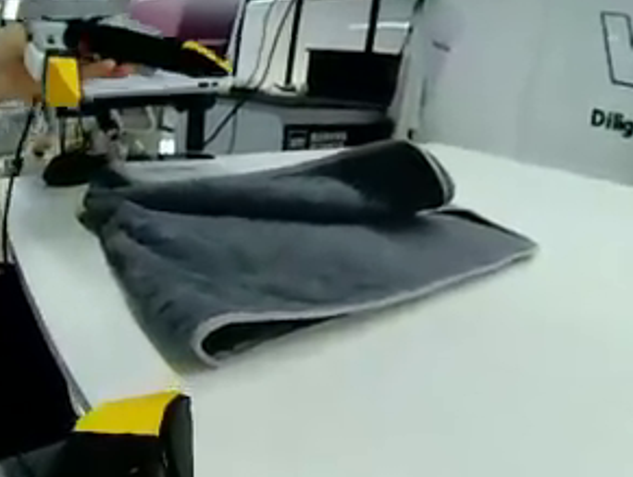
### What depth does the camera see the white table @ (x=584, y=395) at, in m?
0.214 m

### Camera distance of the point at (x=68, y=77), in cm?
25.3 cm

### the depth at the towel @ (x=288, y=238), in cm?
39.4 cm

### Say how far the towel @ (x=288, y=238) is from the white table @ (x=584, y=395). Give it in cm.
26.1 cm

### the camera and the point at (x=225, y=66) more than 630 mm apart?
no

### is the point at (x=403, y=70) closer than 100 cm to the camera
no

